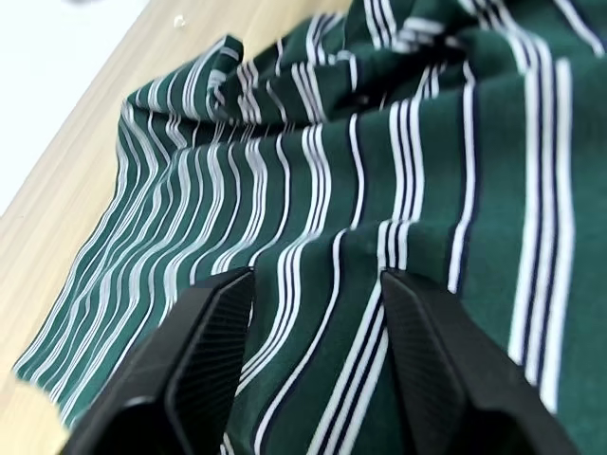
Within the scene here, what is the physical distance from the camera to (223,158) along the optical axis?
161 millimetres

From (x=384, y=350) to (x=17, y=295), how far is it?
36.9 cm

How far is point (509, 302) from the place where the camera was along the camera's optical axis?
0.076 meters

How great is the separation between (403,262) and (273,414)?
2.51 inches

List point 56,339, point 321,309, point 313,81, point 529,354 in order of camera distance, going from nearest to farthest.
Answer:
1. point 529,354
2. point 321,309
3. point 313,81
4. point 56,339

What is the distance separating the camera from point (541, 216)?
0.267 ft

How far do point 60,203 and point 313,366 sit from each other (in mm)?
388

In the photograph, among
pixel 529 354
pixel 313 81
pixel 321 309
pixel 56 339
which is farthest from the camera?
pixel 56 339

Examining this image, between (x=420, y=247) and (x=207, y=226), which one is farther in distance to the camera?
(x=207, y=226)

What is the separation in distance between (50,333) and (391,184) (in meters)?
0.257

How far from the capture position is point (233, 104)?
0.174 meters

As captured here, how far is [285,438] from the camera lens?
8.7 centimetres

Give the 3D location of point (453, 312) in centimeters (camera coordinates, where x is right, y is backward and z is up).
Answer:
(3.4, -6.7, -1.5)

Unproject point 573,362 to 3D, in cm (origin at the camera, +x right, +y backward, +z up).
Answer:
(6.4, -6.8, -2.8)

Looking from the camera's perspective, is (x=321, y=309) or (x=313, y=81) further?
(x=313, y=81)

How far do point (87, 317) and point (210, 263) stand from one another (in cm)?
11.1

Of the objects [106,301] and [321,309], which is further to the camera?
[106,301]

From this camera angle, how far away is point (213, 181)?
0.165 metres

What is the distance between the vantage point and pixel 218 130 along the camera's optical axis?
7.48 inches

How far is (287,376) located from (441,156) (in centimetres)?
9.0

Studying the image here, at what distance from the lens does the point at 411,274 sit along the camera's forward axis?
0.285ft

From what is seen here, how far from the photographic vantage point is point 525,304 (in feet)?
0.249

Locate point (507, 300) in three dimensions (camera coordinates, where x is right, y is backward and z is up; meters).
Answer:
(0.053, -0.076, -0.014)
